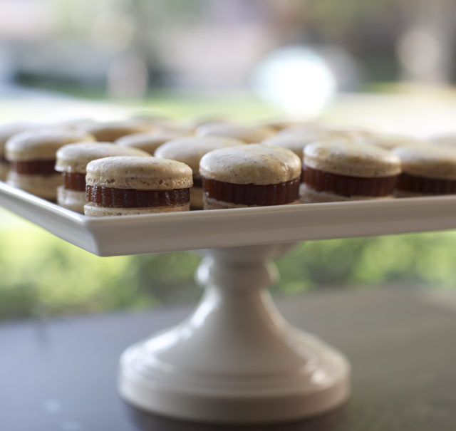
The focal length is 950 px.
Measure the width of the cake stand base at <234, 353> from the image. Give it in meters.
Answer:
Best guess: 0.113 meters.
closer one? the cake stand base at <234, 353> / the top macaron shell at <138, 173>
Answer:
The top macaron shell is closer.
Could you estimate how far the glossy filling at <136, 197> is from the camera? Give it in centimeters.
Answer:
Looks like 39.3 centimeters.
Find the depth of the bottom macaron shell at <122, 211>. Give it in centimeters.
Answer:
Approximately 39.2 centimeters.
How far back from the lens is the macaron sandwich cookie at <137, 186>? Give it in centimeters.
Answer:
The macaron sandwich cookie at <137, 186> sits about 39.1 centimeters away.
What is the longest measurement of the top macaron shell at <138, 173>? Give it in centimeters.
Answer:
Roughly 4.3 centimeters.
